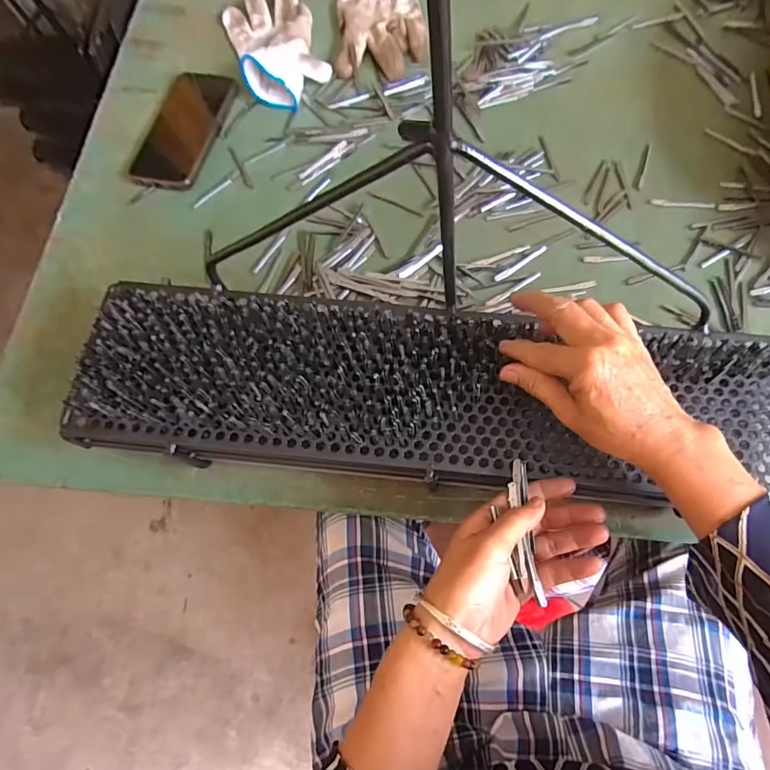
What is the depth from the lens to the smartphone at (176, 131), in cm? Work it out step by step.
Edges: (212, 75), (154, 188)
Real span across the line of sight ≈ 14.8 cm
Span in the image = √((212 - 154)² + (188 - 75)²) = 127 px
Focal length ≈ 460 px
Distance from the camera = focal length × real span / span in the image = 460 × 14.8 / 127 = 53.6 cm
